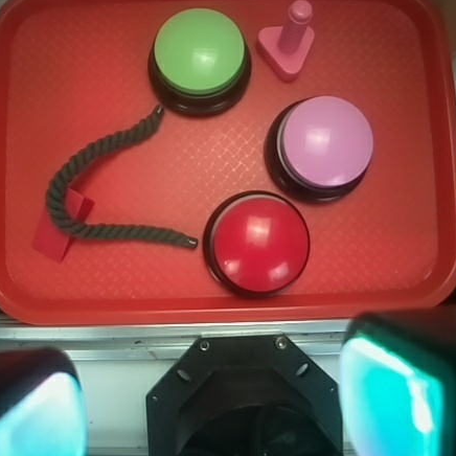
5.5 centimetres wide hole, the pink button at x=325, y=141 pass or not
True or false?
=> false
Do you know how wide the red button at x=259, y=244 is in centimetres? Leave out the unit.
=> 8.0
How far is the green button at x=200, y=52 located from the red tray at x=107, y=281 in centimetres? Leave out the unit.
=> 19.7
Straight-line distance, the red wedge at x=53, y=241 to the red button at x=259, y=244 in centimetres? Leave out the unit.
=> 16.7
